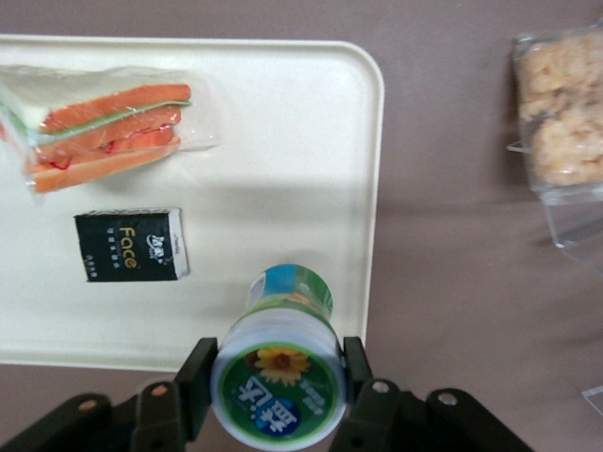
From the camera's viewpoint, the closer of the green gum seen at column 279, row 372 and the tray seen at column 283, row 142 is the green gum.
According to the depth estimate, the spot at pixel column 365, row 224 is 284 mm from the camera.
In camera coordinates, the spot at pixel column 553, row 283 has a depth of 293 mm.
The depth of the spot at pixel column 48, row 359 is 326 mm.
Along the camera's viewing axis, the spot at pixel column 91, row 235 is 264 mm out.
